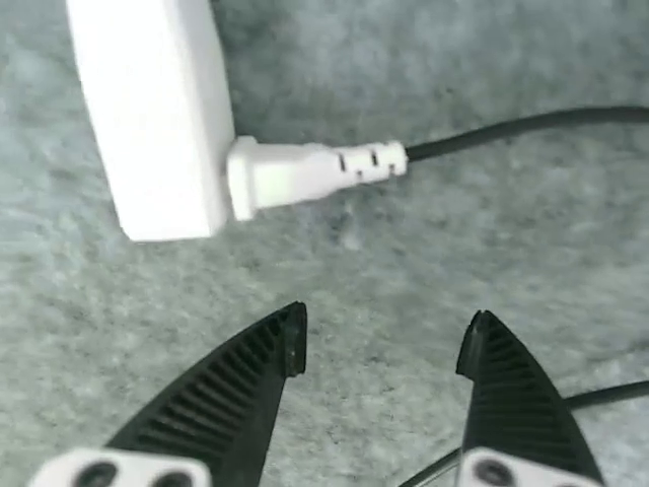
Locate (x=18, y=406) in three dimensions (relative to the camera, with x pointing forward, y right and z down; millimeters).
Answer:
(168, -116, 60)

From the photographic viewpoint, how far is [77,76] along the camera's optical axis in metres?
0.116

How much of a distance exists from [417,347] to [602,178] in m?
0.070

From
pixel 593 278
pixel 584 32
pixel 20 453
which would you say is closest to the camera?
pixel 584 32

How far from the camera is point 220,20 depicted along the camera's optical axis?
108mm

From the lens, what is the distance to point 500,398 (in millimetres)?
95

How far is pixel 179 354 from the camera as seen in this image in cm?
15.1

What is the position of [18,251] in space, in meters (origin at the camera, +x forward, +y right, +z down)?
(0.139, -0.096, 0.002)

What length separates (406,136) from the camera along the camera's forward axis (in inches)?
4.55

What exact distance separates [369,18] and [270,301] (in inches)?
3.23

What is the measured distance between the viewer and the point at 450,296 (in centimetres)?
13.4

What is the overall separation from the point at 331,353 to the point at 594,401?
8.4cm

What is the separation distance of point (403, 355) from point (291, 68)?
3.56 inches

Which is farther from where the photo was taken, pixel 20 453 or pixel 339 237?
pixel 20 453

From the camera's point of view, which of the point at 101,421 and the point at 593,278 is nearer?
the point at 593,278

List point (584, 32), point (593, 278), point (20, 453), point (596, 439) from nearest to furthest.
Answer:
point (584, 32) < point (593, 278) < point (596, 439) < point (20, 453)

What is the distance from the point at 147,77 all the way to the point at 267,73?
0.034 meters

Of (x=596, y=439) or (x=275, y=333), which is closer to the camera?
(x=275, y=333)

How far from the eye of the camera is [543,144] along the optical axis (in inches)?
4.50

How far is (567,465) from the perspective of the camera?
77 mm

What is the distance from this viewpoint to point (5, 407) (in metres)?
0.169

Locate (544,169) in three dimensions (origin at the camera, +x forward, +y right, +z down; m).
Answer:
(0.117, 0.053, -0.019)
